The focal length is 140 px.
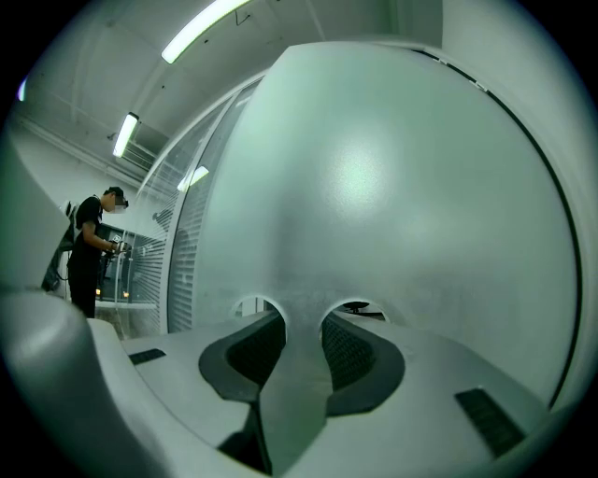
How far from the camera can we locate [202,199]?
40.7 centimetres

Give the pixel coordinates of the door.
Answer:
[392,188]
